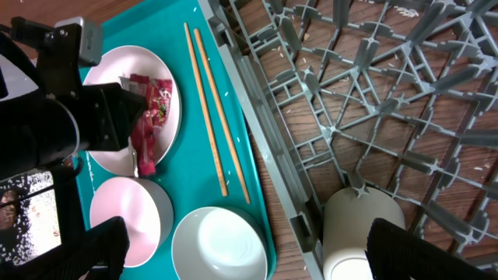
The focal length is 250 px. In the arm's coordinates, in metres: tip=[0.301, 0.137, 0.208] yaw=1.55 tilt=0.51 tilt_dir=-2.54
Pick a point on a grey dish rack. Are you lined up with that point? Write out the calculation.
Grey dish rack: at (373, 92)
Where the gripper would land: (297, 171)
Error right in the image ≈ 0.071 m
Error up in the image ≈ 0.080 m
Image right, in the arm's axes = (cos(yaw), sin(yaw)) = (cos(1.55), sin(1.55)) = (0.021, 1.000)
Image up, in the arm's axes = (-sin(yaw), cos(yaw)) = (-1.000, 0.021)
Move = error right × image right + error up × image up = 0.071 × (0.021, 1.000) + 0.080 × (-1.000, 0.021) = (-0.079, 0.073) m
Goal = tip + move = (0.301, 0.137) + (-0.079, 0.073) = (0.222, 0.210) m
Length of the move = √((-0.079)² + 0.073²) = 0.108 m
Lined up (within 0.02 m)? 0.108 ≥ 0.02, so no
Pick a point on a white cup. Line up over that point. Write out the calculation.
White cup: at (362, 225)
Where the gripper would land: (297, 171)
Error right in the image ≈ 0.054 m
Error up in the image ≈ -0.033 m
Image right, in the arm's axes = (cos(yaw), sin(yaw)) = (cos(1.55), sin(1.55)) = (0.021, 1.000)
Image up, in the arm's axes = (-sin(yaw), cos(yaw)) = (-1.000, 0.021)
Move = error right × image right + error up × image up = 0.054 × (0.021, 1.000) + (-0.033) × (-1.000, 0.021) = (0.034, 0.053) m
Goal = tip + move = (0.301, 0.137) + (0.034, 0.053) = (0.335, 0.190) m
Length of the move = √(0.034² + 0.053²) = 0.063 m
Lined up to begin with (within 0.02 m)? 0.063 ≥ 0.02, so no
